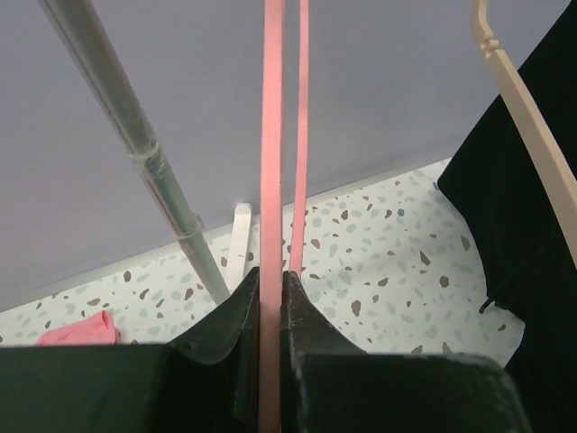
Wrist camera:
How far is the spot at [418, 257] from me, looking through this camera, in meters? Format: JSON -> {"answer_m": 0.556}
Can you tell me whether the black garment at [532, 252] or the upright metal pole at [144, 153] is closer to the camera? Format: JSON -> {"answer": "upright metal pole"}
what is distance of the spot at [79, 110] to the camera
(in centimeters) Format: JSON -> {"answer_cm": 37.7}
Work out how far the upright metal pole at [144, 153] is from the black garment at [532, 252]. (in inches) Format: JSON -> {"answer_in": 16.4}
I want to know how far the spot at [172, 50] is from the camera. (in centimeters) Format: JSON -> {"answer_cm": 36.3}
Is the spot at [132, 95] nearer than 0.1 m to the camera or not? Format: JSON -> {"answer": false}
